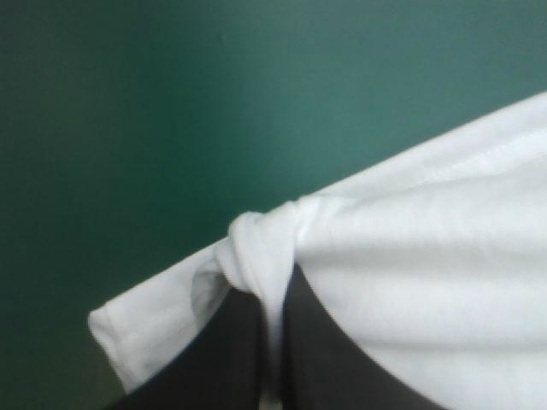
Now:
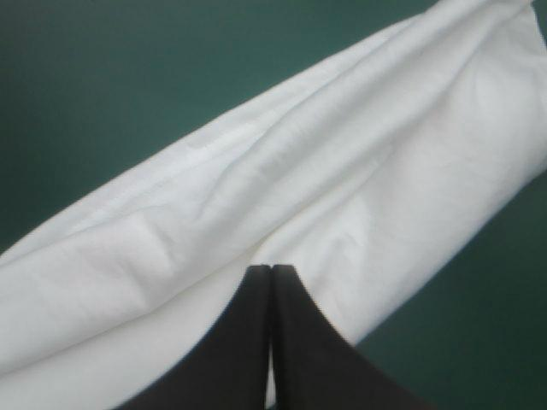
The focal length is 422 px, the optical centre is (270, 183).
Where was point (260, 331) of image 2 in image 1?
on the gripper
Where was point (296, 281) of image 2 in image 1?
on the gripper
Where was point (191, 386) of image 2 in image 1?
on the gripper
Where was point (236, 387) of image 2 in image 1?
on the gripper
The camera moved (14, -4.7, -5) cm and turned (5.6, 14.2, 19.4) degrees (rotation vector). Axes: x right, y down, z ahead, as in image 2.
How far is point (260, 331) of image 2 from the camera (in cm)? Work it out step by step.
Same point in image 1: it moves with the camera, so can't triangulate
Depth by eye ≈ 8.2 cm
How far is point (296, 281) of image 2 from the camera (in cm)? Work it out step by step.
Same point in image 1: it moves with the camera, so can't triangulate
Depth by eye ≈ 10.4 cm
